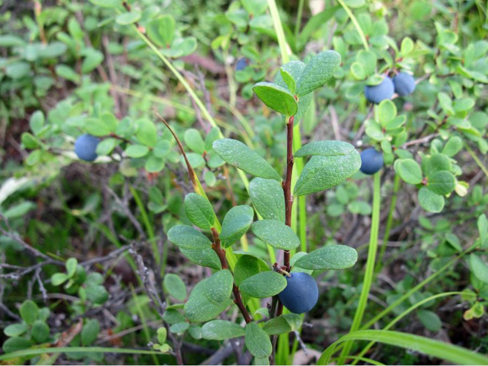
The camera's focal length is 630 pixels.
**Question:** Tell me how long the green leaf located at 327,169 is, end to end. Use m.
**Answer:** 0.014 m

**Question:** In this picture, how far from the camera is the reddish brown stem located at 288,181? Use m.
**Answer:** 0.126 m

